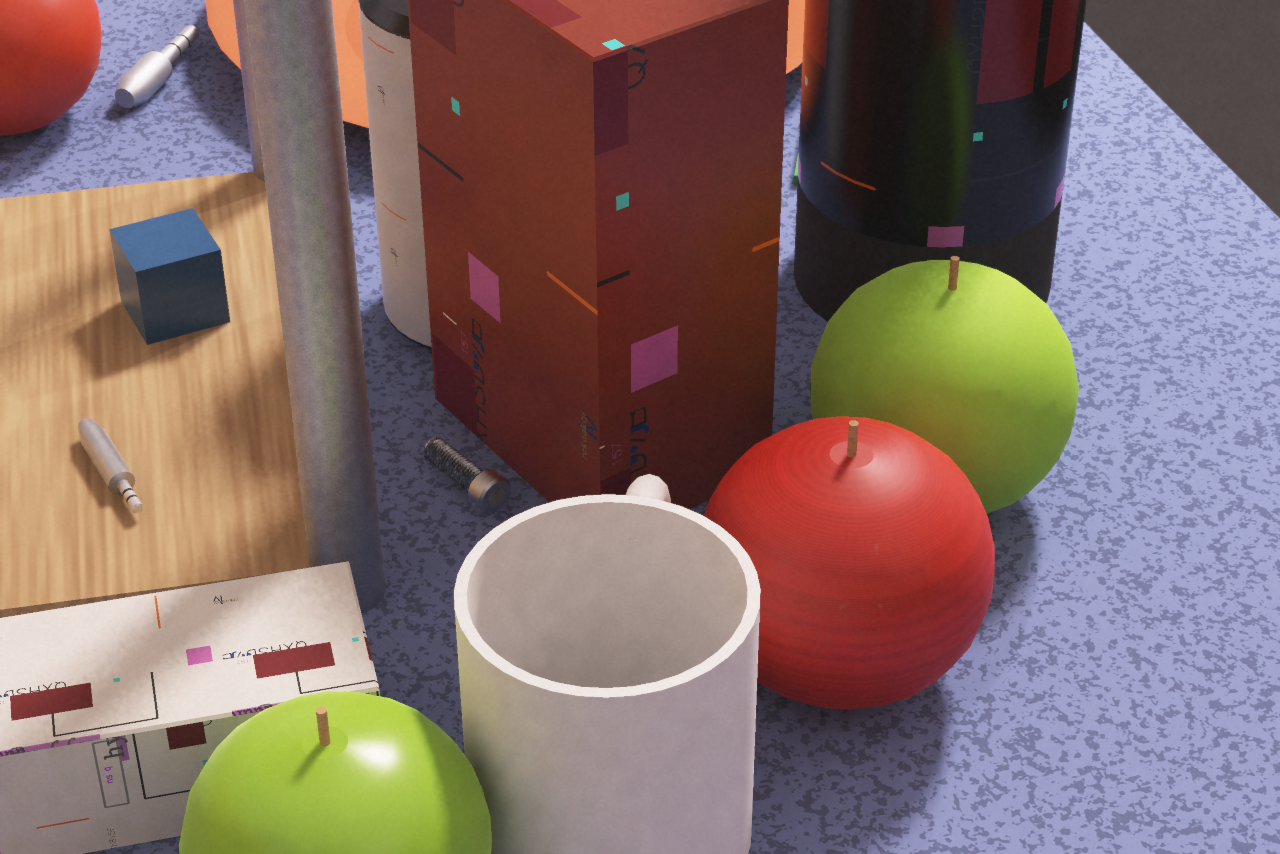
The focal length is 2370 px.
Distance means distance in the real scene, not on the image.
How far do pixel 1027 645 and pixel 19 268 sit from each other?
1.196 ft

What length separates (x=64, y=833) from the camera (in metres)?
0.597

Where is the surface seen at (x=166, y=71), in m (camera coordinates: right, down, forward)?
(-0.183, -0.137, 0.915)

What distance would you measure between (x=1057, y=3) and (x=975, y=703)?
218 millimetres

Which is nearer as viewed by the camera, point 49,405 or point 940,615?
point 940,615

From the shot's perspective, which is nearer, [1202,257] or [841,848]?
[841,848]

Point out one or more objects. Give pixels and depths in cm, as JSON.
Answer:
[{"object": "block", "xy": [170, 275], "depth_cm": 75.3}, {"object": "plug", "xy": [109, 462], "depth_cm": 70.2}]

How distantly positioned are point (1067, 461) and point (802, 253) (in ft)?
0.398

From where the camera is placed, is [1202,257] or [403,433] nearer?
[403,433]

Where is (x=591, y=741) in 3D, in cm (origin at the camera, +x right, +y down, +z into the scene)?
(-1.1, 7.2, 54.1)

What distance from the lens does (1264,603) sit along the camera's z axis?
678 millimetres

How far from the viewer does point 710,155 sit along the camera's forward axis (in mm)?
641

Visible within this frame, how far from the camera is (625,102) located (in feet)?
2.009

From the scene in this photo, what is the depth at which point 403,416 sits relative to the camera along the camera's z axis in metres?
0.750

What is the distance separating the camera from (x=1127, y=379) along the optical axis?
0.765m

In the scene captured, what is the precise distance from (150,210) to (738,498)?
0.996ft

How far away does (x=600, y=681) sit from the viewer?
624 mm

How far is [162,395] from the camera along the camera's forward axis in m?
0.742
